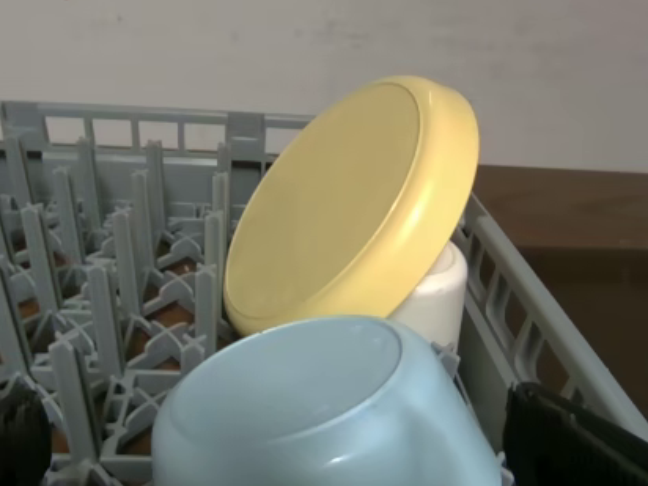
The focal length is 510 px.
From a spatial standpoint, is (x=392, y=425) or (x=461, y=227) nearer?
(x=392, y=425)

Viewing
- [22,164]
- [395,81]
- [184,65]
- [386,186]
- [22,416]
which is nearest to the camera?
[22,416]

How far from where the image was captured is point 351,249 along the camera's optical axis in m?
0.237

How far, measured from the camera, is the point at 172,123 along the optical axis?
0.426m

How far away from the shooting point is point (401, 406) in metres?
0.148

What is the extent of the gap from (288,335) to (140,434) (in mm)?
119

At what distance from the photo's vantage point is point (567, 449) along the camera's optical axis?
77mm

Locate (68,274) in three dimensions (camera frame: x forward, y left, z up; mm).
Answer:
(358, 188, -23)

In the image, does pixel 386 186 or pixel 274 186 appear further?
pixel 274 186

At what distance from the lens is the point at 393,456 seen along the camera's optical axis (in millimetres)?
139

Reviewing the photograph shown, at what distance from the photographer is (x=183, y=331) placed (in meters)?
0.320

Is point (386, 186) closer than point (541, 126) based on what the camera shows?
Yes

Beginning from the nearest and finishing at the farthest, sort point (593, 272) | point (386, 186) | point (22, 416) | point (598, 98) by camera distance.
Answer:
point (22, 416) < point (386, 186) < point (593, 272) < point (598, 98)

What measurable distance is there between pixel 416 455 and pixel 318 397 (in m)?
0.033

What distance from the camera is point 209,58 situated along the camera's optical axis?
1.822 feet

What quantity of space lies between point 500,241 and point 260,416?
0.606 feet

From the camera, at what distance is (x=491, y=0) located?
0.558 meters

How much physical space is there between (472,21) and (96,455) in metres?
0.547

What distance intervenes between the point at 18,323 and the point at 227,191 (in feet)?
0.555

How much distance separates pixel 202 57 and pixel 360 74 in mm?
180

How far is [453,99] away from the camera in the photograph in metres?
0.259

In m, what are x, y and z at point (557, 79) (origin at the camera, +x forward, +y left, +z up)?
(0.613, -0.267, 0.189)

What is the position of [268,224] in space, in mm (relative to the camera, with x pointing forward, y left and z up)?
(317, 36, 12)
